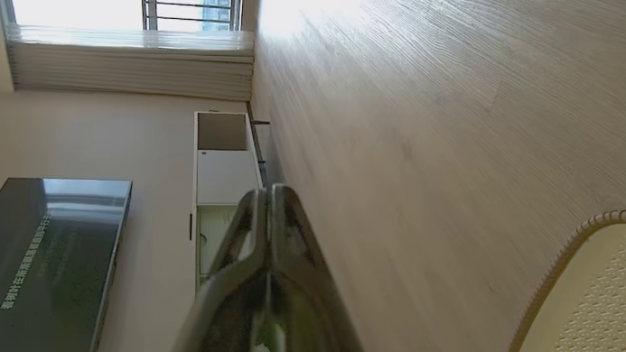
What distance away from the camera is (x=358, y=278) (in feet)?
4.63

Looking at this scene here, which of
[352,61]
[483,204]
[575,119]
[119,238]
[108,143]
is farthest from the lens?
[108,143]

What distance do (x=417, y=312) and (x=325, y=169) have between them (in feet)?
2.44

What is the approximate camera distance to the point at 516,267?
73.0 centimetres

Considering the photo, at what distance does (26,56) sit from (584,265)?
3682 millimetres

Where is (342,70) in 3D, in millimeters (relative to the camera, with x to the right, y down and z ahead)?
(99, -349, 1480)

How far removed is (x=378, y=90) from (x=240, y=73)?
2478mm

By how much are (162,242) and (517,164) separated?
1.83m

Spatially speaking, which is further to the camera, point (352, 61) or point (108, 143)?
point (108, 143)

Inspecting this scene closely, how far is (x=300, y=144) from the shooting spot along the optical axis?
2062 millimetres

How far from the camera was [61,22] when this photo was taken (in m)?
3.18

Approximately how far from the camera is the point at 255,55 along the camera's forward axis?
11.265 ft

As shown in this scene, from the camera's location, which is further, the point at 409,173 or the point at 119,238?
the point at 119,238

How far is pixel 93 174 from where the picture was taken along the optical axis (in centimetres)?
251.0

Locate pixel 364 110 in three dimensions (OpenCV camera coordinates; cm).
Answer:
(14.8, -19.1, 131.5)

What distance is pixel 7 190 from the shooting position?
2.17 metres

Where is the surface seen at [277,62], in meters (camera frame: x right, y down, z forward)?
(-0.205, -0.663, 2.574)

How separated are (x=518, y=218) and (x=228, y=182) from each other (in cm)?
154.6

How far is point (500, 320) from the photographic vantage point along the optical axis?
0.77m

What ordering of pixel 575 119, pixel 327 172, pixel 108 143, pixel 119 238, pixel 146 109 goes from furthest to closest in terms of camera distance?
pixel 146 109 > pixel 108 143 > pixel 119 238 > pixel 327 172 > pixel 575 119

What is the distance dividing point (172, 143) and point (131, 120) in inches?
17.40

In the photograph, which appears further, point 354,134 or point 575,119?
point 354,134

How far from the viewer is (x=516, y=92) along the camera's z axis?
71.0 centimetres
